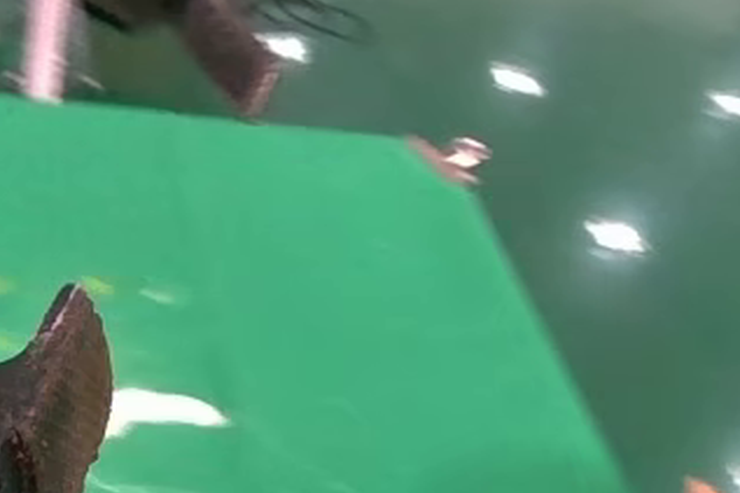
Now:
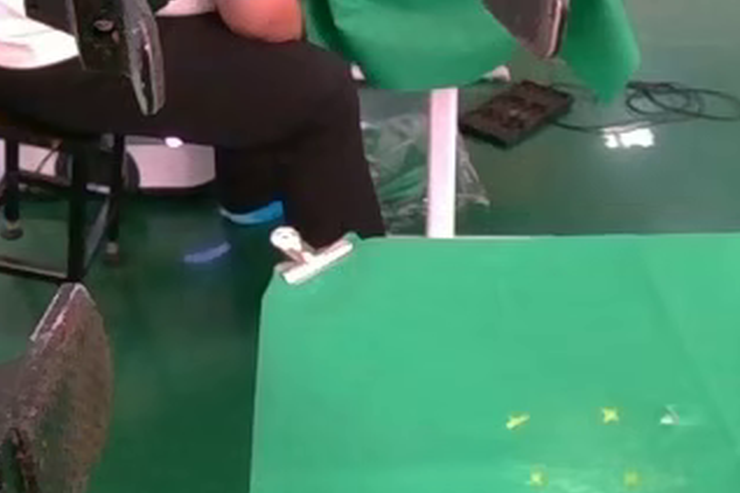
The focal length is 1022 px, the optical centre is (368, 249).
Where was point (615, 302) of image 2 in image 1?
[134, 177]
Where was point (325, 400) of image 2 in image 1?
out of view
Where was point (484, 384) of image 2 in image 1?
out of view
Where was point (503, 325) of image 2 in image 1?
[5, 186]
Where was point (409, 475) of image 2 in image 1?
out of view
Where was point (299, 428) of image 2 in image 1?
out of view
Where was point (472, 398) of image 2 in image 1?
out of view
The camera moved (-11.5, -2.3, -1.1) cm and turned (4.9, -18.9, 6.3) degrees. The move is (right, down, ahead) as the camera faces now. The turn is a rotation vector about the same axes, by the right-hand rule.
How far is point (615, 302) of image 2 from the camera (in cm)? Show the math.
Match in image 1: (134, 177)
Lens distortion: small
Corrected for the turn = (134, 177) rotated by (-4.9, 18.9, -6.3) degrees = (474, 273)
Parallax in x = 474 − 615 = -141 px
Pixels from centre = 474 − 368 = 106 px
Depth = (focal length × move right − pixels from centre × move ahead) ÷ parallax = (1022 × (-11.5) − 106 × (-1.1)) ÷ (-141) = (-11753 − (-116.6)) ÷ (-141) = -11636.4 ÷ (-141) = 82.5 cm
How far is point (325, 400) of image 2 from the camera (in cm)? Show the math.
Match in image 1: out of view, so can't triangulate
Depth ≈ 72.9 cm
